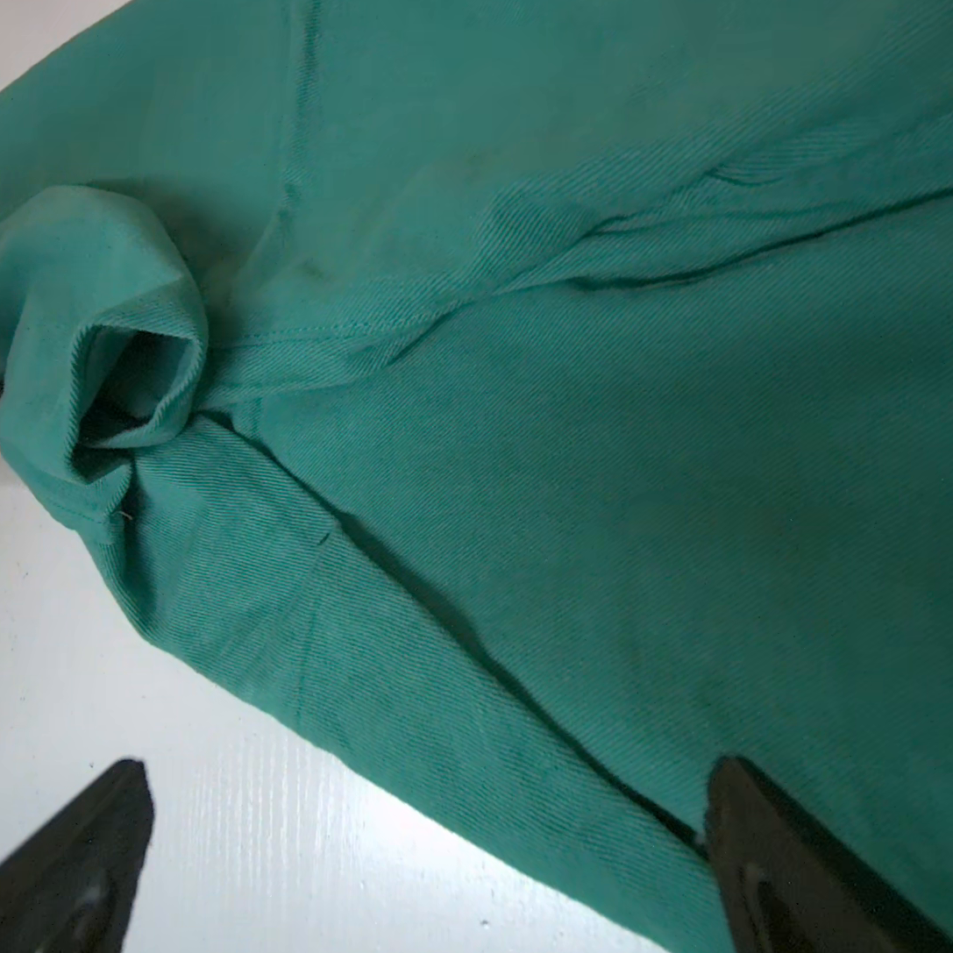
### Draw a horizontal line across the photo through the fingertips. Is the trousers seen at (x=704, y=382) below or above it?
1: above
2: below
1

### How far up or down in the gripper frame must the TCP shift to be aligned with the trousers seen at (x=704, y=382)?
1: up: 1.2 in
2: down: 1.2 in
1

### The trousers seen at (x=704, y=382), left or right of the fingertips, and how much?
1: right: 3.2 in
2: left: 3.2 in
1

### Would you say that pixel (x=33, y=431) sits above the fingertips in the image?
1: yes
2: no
1

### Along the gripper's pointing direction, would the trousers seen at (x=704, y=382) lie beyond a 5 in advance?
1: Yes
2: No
2

